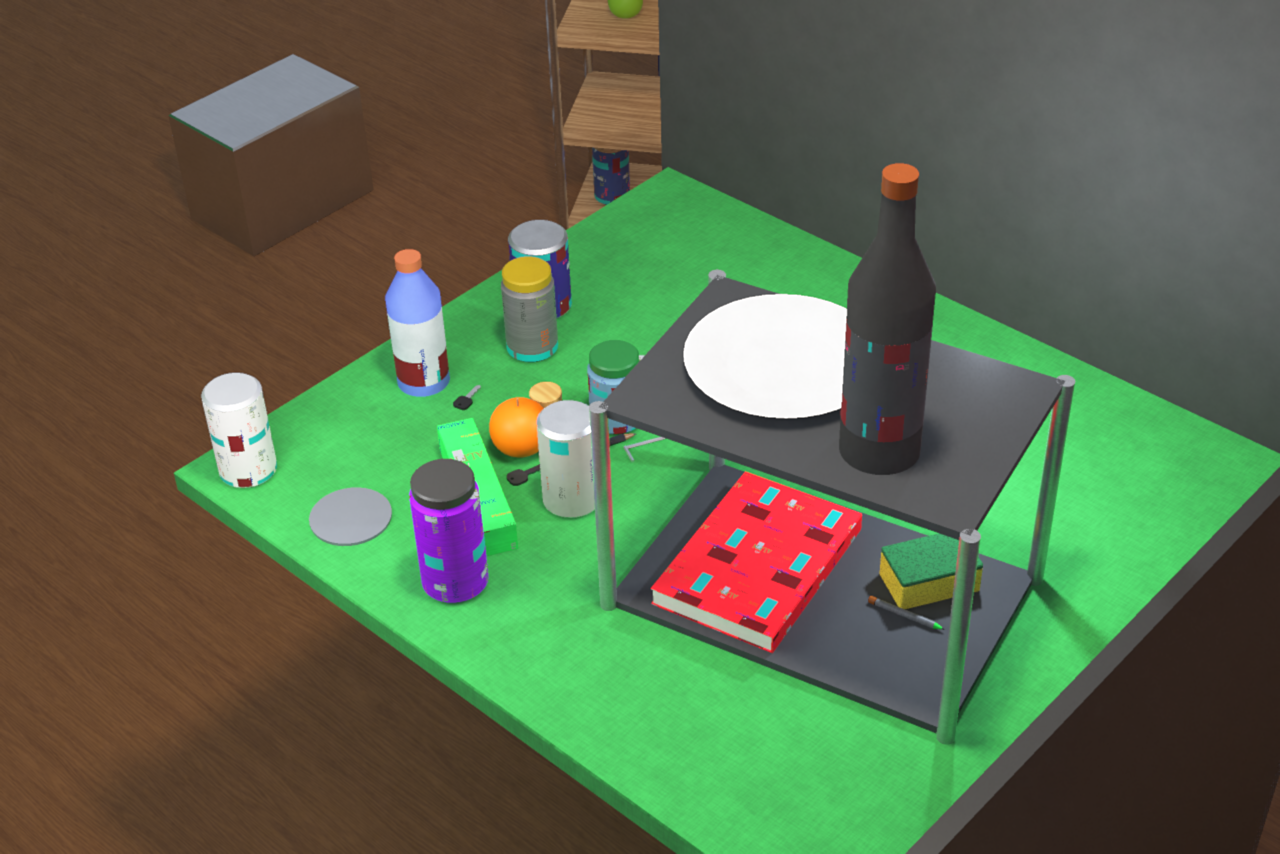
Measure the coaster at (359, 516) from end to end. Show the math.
Physical size ≈ 9.2 cm
Endpoints: (309, 516), (391, 516)
Size in the image = 391 - 309 = 82 px
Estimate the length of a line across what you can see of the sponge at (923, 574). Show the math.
Physical size ≈ 6.9 cm
Endpoints: (915, 539), (930, 602)
Size in the image = √((930 - 915)² + (602 - 539)²) = 65 px
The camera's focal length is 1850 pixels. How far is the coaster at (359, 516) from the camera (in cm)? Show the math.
Distance from the camera = focal length · physical size / size in the image = 1850 · 9.2 / 82 = 207.6 cm
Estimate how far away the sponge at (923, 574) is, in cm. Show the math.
Distance from the camera = focal length · physical size / size in the image = 1850 · 6.9 / 65 = 196.4 cm
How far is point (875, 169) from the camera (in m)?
2.328
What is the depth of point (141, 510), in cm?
335.5
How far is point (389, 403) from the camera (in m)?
2.223
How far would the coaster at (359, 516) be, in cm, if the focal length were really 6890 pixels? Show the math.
Distance from the camera = focal length · physical size / size in the image = 6890 · 9.2 / 82 = 773.0 cm
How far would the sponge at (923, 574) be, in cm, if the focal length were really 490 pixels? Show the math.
Distance from the camera = focal length · physical size / size in the image = 490 · 6.9 / 65 = 52.0 cm
